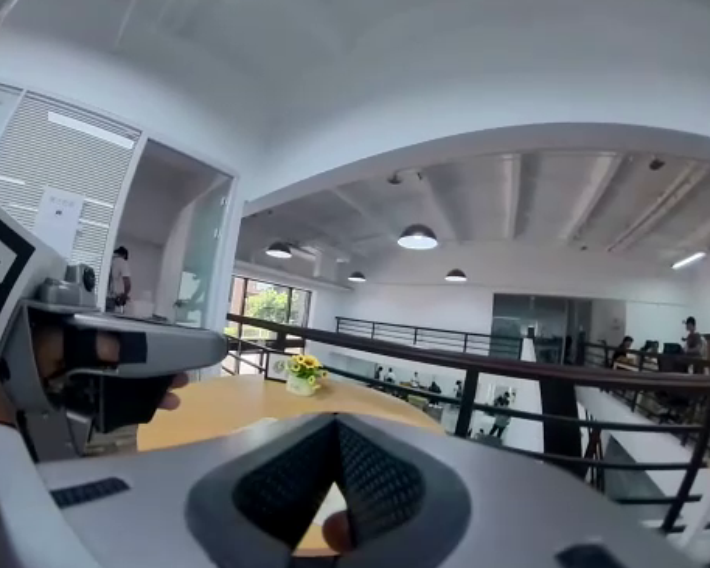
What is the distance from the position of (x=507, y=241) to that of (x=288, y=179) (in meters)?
5.33

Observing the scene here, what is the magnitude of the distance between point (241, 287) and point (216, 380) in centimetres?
477.4

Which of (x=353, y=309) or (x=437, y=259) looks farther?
(x=353, y=309)

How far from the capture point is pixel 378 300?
6604mm

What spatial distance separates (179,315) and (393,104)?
8.973ft

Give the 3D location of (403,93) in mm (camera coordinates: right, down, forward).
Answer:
(324, -1218, 1277)

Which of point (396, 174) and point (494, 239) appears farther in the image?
point (494, 239)

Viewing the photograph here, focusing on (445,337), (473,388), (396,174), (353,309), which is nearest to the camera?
(473,388)

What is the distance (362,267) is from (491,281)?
347.7 cm

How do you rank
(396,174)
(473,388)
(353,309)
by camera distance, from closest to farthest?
(473,388) < (396,174) < (353,309)

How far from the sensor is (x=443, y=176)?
345.6 centimetres

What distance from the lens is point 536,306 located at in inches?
183.31

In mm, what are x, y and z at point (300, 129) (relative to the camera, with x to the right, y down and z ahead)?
(-451, -1356, 1819)

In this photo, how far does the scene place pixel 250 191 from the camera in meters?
2.02

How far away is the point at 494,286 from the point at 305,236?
466.5 cm

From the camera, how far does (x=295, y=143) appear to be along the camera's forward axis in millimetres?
1795

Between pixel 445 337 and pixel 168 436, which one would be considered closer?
pixel 168 436

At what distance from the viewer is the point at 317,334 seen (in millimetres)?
1385

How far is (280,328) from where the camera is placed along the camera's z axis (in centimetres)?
157.6

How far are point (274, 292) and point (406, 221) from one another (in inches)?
142.79

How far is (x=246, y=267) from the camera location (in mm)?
4872

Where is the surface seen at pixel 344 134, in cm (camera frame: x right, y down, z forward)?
(-6.1, -103.9, 148.1)

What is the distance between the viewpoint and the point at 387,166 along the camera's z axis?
138.0cm
